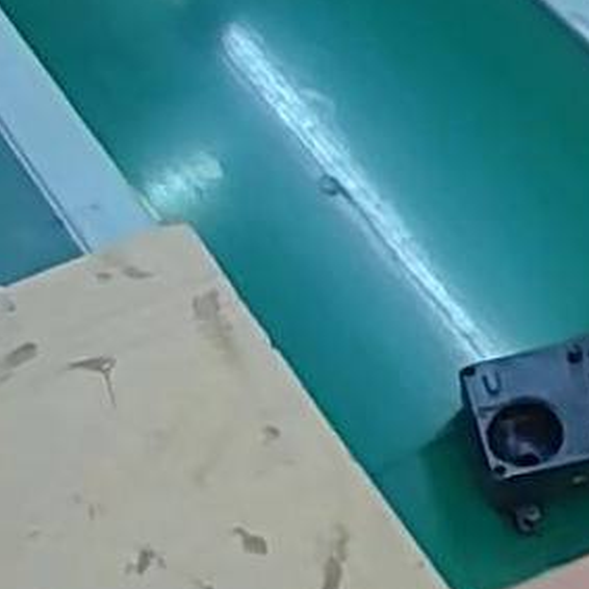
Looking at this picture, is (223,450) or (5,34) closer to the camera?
(223,450)

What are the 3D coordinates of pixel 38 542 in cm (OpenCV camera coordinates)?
(-10.4, 10.0, 50.8)

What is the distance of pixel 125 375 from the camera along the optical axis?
0.570m

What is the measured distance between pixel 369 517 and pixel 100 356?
0.140 meters

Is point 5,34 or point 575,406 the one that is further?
point 5,34

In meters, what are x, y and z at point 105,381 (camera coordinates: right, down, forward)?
(-0.084, 0.039, 0.565)

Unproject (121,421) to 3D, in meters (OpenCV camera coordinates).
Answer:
(-0.076, 0.056, 0.555)

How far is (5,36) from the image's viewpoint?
709 mm

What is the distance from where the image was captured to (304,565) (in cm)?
52.3

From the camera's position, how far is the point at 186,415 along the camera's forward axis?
22.09 inches

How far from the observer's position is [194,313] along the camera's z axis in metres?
0.592

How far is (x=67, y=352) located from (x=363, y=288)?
1.079 m

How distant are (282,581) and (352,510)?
0.047 meters

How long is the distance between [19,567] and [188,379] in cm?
11.8

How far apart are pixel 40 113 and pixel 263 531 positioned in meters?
0.275

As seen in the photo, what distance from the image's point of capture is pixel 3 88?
2.225 ft

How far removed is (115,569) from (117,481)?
41 millimetres

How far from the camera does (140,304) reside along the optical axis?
1.942 ft

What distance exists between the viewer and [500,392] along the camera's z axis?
0.569m

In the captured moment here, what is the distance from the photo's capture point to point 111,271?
59.7cm
